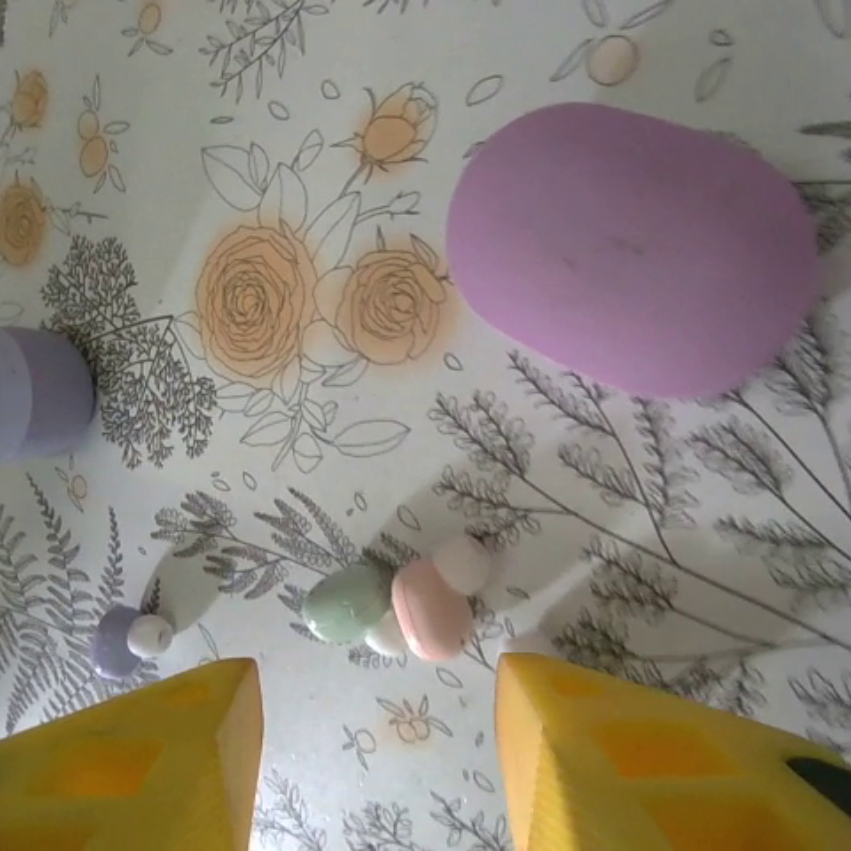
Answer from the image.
Operator: Give me the side offset to the purple oval case at pixel (632, 249), measured from the fingertips. Measure in meters. Digits only. Use signs: + is right.
Robot: 0.040
Operator: Based on this wrist cam shot, is the small lavender earbud at pixel (123, 642) left of where the TCP is now?
Robot: yes
Operator: Does the direction the gripper faces take it within 0.05 metres of the green earbud at pixel (341, 605)?
Robot: yes
Operator: What lateral correction lines the TCP up with the loose pink earbud at pixel (431, 608)? Measure in meters. Digits only. Use signs: + is right.
Robot: 0.012
